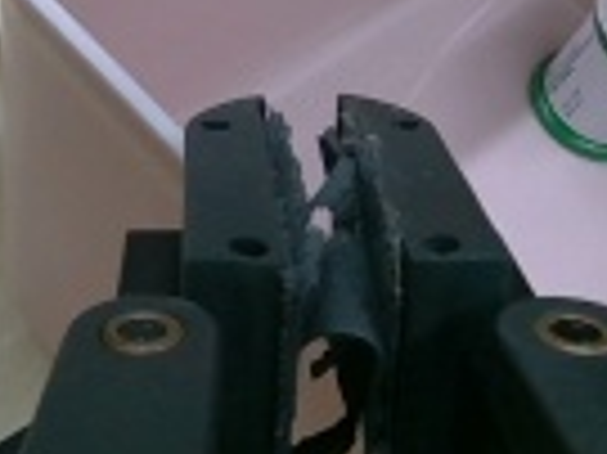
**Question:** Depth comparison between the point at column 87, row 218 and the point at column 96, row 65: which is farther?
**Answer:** the point at column 87, row 218

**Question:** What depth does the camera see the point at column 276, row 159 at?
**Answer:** ~9.8 centimeters

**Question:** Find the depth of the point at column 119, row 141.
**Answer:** ~10.6 centimeters

